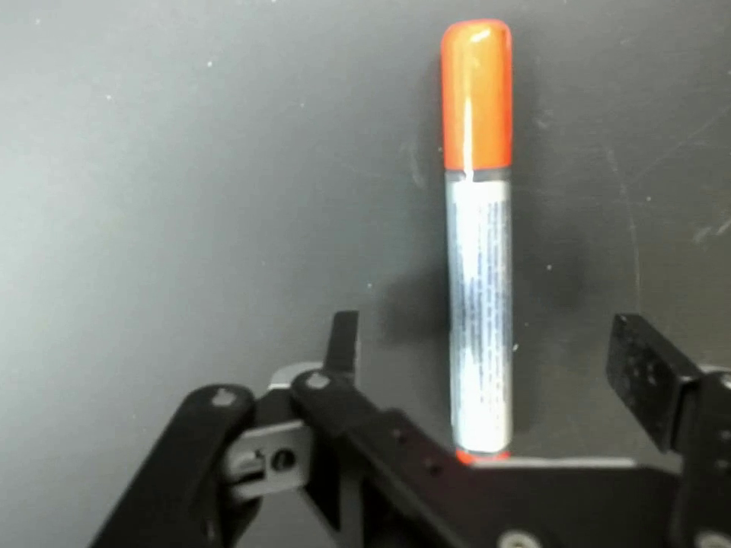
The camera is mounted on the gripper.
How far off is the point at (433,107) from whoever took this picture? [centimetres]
15.9cm
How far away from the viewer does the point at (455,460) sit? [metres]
0.088m
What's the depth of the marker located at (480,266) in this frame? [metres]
0.154m
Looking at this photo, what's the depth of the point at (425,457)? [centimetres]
8.8cm
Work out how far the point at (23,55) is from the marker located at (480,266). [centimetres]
14.2cm
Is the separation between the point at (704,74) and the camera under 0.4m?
Yes
